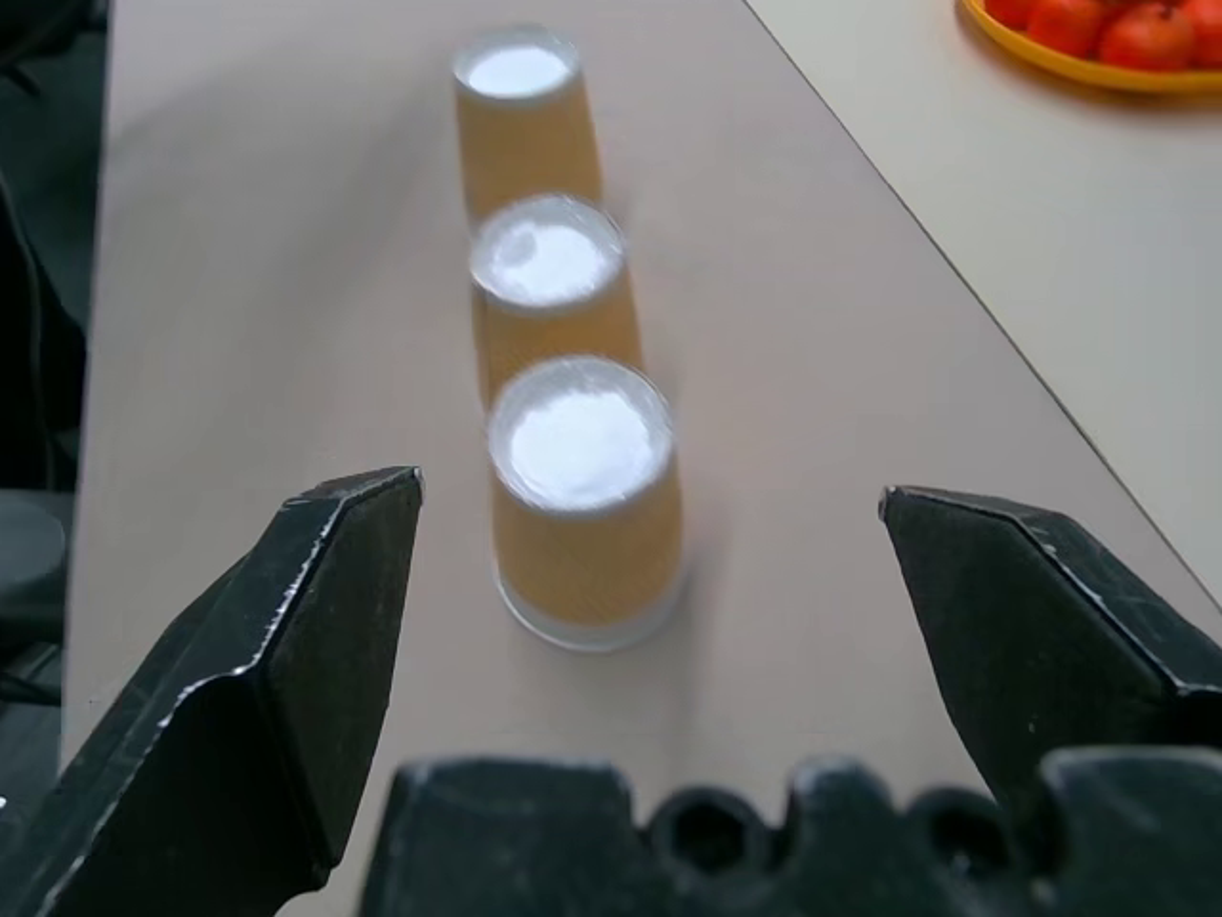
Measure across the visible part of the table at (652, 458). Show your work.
Physical span ~ 41.2 cm
Opposite edges: (83, 458), (1098, 458)
Span in the image = 1098 - 83 = 1015 px
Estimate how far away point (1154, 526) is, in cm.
28.0
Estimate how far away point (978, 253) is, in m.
0.361
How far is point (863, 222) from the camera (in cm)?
37.6
